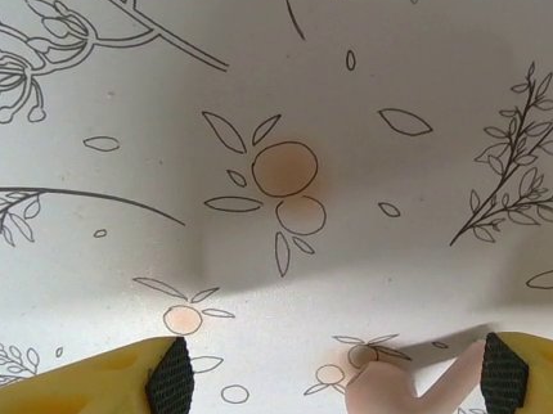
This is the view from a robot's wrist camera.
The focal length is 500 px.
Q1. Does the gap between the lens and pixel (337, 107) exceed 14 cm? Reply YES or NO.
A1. NO

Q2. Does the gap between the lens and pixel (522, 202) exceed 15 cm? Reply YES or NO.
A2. NO

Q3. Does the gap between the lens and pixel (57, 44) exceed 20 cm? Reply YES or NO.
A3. NO

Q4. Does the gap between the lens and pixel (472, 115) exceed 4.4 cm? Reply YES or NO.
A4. YES

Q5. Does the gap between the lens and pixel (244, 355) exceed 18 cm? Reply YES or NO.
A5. NO

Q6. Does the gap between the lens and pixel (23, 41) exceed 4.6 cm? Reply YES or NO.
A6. YES

